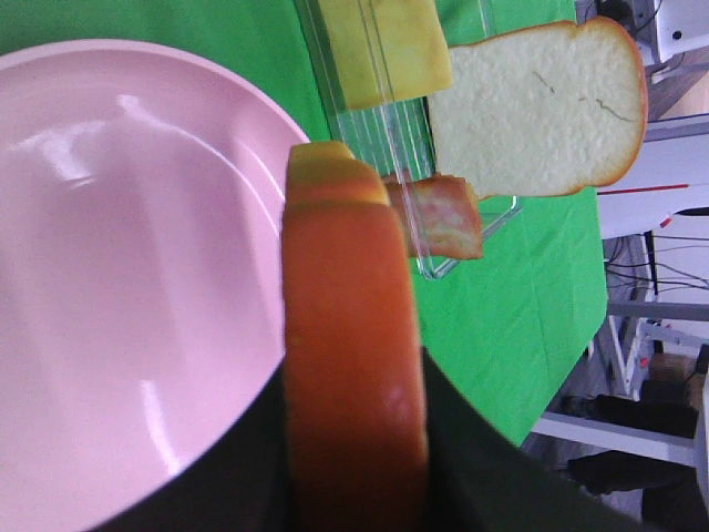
Comparing point (663, 442) and point (122, 47), the more distant object is point (663, 442).
As far as I can tell, point (587, 295) is 636 millimeters from the camera.
Point (643, 258) lies at a distance from point (16, 100) of about 3317 millimeters.
The camera depth at point (16, 100) is 175 millimeters.
The nearer to the camera, of point (226, 346) and point (415, 405), is point (415, 405).
